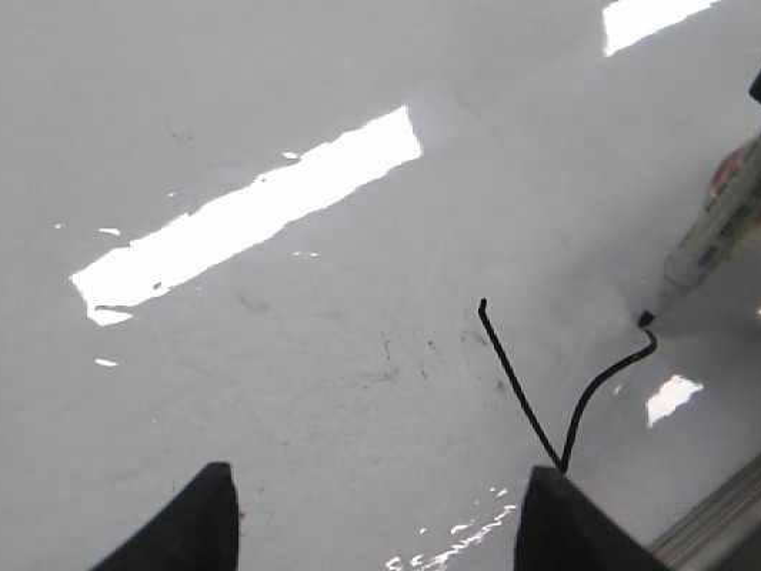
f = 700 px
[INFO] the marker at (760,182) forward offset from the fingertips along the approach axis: 13.4 cm
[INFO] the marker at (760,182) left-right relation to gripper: Right
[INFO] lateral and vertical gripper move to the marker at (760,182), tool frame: 12.7 cm right; 3.1 cm up
